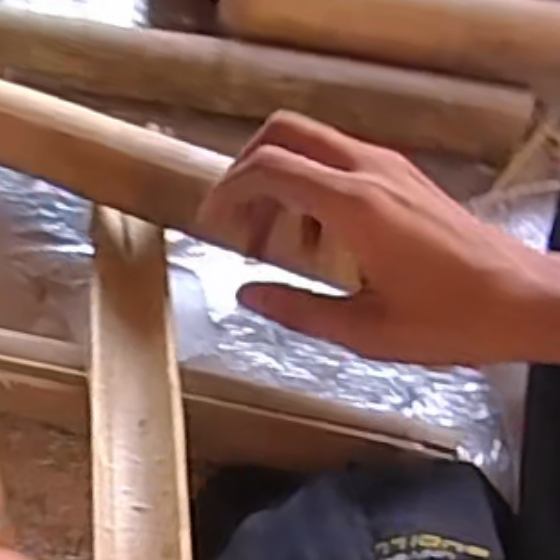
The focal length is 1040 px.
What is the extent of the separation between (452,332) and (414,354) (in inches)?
0.80

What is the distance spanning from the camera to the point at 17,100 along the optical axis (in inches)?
28.91

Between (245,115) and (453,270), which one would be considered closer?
(453,270)

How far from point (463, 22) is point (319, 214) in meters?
0.384

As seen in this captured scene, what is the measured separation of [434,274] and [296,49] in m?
0.399

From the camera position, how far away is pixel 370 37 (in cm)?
80.6

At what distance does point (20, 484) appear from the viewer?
0.655 meters

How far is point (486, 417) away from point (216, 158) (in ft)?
0.791

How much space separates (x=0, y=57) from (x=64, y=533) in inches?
15.58

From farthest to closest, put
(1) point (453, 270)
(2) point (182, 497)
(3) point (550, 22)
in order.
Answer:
1. (3) point (550, 22)
2. (2) point (182, 497)
3. (1) point (453, 270)

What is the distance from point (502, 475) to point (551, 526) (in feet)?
0.565

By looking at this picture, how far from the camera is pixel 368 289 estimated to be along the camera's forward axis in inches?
18.33

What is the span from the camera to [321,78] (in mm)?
796

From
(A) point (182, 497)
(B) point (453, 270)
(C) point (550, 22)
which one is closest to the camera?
(B) point (453, 270)

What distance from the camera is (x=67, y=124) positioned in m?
0.710

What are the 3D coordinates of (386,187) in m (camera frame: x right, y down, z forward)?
(0.046, -0.039, 0.461)

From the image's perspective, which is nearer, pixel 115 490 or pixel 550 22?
pixel 115 490

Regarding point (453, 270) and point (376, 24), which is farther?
point (376, 24)

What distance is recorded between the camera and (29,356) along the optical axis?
0.660 metres

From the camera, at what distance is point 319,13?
814mm

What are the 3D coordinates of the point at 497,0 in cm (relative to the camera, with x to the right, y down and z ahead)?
(15.8, -20.3, 80.0)

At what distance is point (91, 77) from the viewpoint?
0.824m

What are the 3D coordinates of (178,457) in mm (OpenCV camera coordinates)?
(-58, 102, 590)
